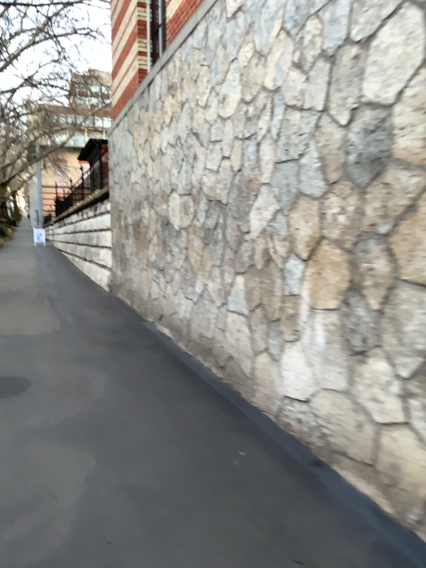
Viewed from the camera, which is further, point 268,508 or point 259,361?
point 259,361

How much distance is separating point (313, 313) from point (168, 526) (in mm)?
1557

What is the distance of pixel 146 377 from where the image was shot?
4.76 metres

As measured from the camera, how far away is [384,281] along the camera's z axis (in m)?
2.46

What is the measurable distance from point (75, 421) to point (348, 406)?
2147 mm

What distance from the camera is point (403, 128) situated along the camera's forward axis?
2301 millimetres

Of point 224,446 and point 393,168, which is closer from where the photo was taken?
point 393,168

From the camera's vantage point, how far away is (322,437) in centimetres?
306

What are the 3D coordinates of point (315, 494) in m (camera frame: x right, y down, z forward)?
(0.58, 1.23, 2.65)

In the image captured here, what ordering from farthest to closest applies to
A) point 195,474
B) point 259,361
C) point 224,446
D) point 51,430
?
point 259,361 > point 51,430 > point 224,446 > point 195,474

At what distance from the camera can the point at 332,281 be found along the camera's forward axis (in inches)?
114

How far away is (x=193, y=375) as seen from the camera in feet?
15.9

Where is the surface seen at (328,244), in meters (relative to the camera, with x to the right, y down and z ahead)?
(0.73, -0.21, 2.93)

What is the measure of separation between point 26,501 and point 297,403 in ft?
6.04

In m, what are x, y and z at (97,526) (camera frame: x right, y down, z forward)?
(-0.59, 1.28, 2.42)

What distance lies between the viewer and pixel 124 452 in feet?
10.5

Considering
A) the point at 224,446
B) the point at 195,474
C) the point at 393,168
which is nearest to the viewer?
the point at 393,168

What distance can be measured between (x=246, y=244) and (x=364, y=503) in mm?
2160

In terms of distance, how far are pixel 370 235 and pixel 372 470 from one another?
51.0 inches

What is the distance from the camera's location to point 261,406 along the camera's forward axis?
390cm

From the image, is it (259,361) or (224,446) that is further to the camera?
(259,361)

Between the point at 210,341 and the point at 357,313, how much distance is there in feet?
8.08

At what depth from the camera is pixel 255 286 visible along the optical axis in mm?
3922
